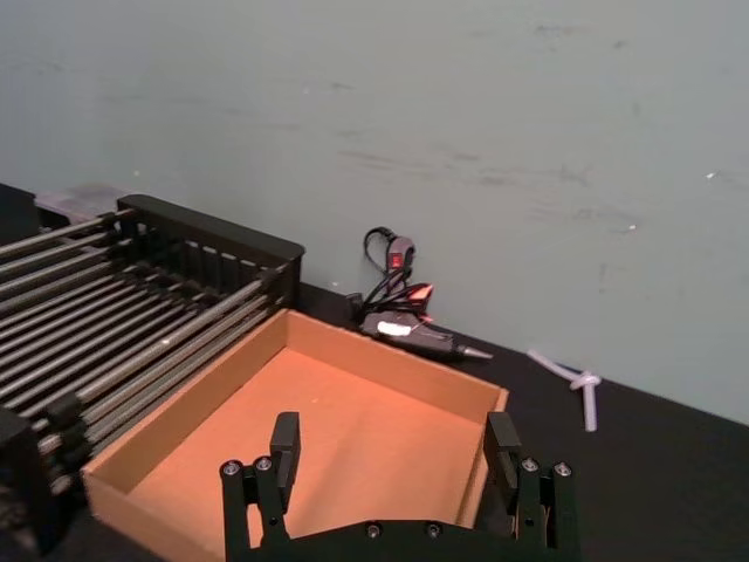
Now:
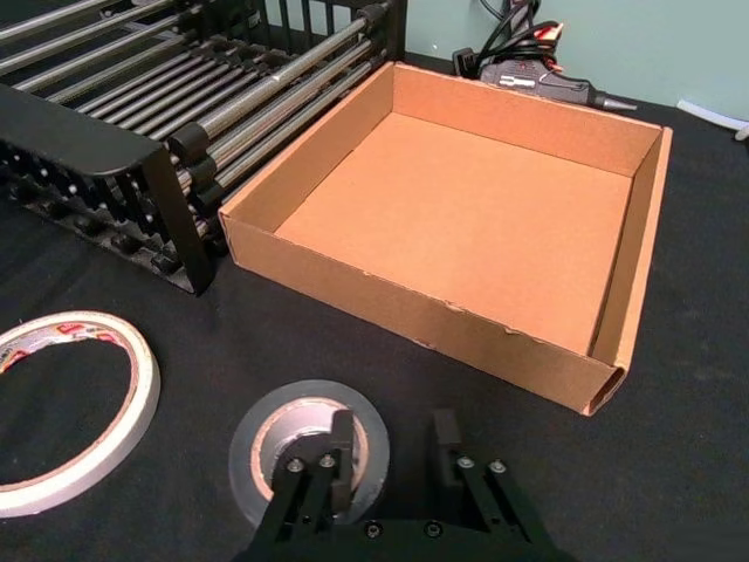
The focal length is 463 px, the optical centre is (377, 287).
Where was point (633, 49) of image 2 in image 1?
[488, 308]
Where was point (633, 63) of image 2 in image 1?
[490, 318]
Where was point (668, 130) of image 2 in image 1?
[504, 391]
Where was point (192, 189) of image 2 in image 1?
[60, 449]
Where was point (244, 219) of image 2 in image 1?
[105, 477]
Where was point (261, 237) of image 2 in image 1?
[116, 499]
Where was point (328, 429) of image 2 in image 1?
out of view
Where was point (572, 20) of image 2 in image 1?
[441, 281]
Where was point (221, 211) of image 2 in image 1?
[84, 469]
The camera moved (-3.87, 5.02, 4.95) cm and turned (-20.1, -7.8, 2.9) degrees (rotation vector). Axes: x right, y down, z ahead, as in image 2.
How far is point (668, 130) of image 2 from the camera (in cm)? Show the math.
In image 1: (504, 391)
Lens distortion: small
Corrected for the turn = (504, 391) rotated by (20.1, 7.8, -2.9) degrees = (574, 219)
Parallax in x = 574 - 668 = -94 px
Pixels from centre = 574 - 377 = 197 px
Depth = (focal length × move right - pixels from centre × move ahead) / parallax = (463 × (-3.87) - 197 × 4.95) / (-94) = (-1791.81 - 975.15) / (-94) = -2766.96 / (-94) = 29.4 cm
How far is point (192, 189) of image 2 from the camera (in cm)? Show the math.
In image 1: (60, 449)
Lens distortion: small
Corrected for the turn = (60, 449) rotated by (20.1, 7.8, -2.9) degrees = (164, 287)
Parallax in y = 287 - 189 = 98 px
Pixels from centre = 287 - 287 = 0 px
Depth = (focal length × move down - pixels from centre × move ahead) / parallax = (463 × 5.02 - 0 × 4.95) / 98 = (2324.26 - 0) / 98 = 2324.26 / 98 = 23.7 cm
